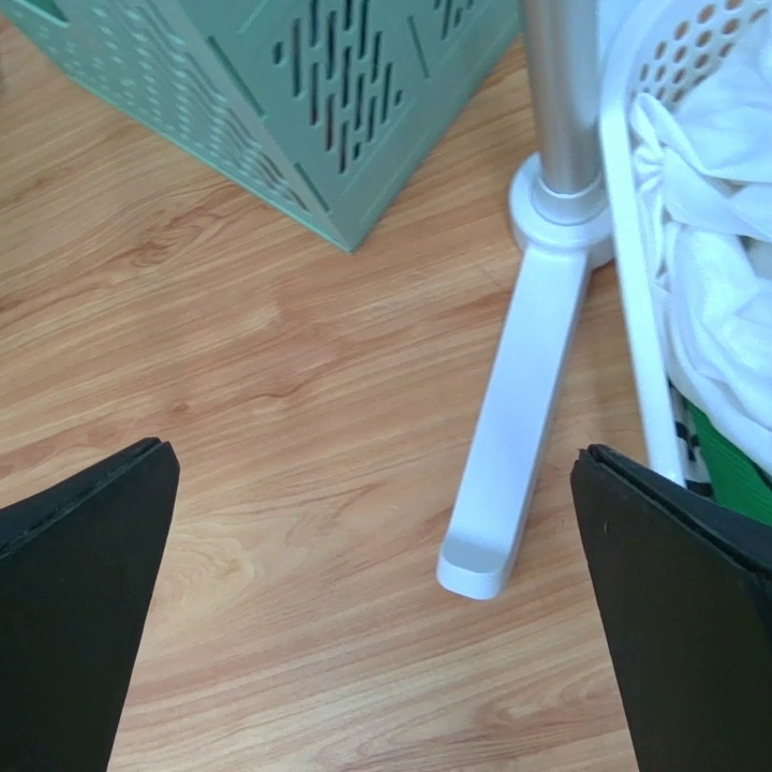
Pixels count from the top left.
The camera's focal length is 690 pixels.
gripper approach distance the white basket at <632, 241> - 0.11m
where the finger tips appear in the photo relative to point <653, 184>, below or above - below
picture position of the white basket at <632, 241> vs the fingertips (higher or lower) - higher
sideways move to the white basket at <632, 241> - 0.09m to the right
